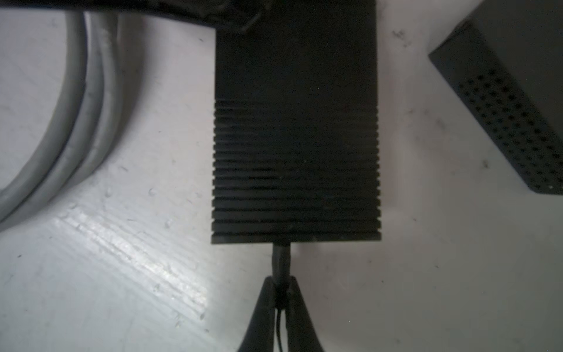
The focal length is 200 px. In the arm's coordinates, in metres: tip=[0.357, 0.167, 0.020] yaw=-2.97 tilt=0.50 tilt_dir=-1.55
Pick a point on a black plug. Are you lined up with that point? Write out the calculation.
Black plug: pixel (281, 259)
Where the gripper would land: (277, 276)
Gap right in the picture ≈ 0.000 m
Gap up in the picture ≈ 0.017 m
Picture right, in the arm's axes = (cos(yaw), sin(yaw)) = (cos(-2.97), sin(-2.97)) = (-0.985, -0.171)
Picture up, in the arm's axes = (-sin(yaw), cos(yaw)) = (0.171, -0.985)
Move = gap right * picture right + gap up * picture up = 0.000 * (-0.985, -0.171) + 0.017 * (0.171, -0.985) = (0.003, -0.017) m
New position = tip + move = (0.357, 0.167) + (0.003, -0.017) = (0.360, 0.150) m
Length of the move = sqrt(0.003^2 + (-0.017)^2) = 0.017 m
Lined up (within 0.02 m)? 0.017 < 0.02, so yes
